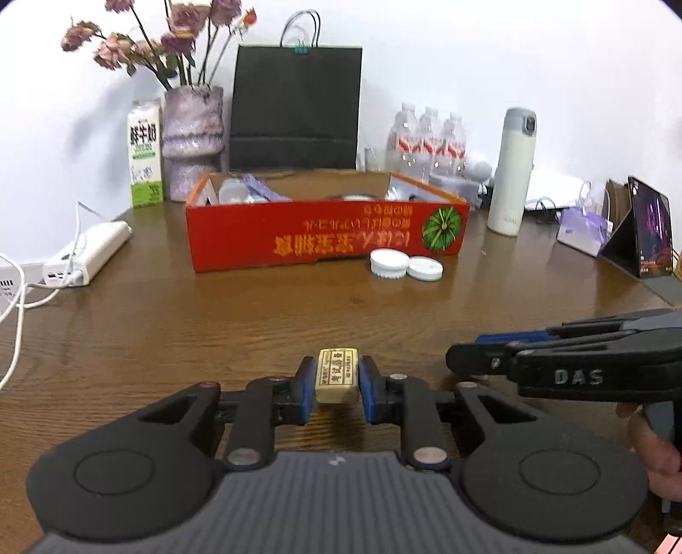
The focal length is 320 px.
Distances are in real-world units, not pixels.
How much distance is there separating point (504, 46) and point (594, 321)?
2.855 feet

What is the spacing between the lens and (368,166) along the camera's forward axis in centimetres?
65.4

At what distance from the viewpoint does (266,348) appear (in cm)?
21.3

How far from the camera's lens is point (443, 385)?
0.189 metres

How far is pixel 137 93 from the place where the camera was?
52.8cm

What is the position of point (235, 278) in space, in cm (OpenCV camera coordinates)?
(-10.0, -0.6, 29.8)

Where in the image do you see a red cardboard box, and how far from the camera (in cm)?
(323,238), 32.6 cm

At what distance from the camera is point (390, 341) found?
0.749 ft

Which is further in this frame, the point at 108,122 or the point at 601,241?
the point at 108,122

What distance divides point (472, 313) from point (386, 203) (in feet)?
0.469

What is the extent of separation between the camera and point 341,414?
0.545 feet

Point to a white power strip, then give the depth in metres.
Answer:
[88, 256], 0.268 metres

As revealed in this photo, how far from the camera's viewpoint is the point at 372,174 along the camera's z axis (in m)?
0.538

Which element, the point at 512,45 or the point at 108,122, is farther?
the point at 512,45

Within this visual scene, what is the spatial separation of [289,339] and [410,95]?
2.246 feet

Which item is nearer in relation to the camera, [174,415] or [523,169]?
[174,415]

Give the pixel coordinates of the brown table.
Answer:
(213, 333)

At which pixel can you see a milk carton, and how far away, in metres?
(145, 157), 0.526 metres

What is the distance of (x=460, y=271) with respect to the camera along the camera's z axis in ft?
1.138

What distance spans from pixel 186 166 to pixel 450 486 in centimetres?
65.4

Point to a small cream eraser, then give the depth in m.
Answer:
(336,375), 0.138 m

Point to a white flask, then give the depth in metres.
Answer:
(512, 171), 0.458 metres

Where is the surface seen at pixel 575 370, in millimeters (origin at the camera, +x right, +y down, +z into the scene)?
(91, 33, 94)
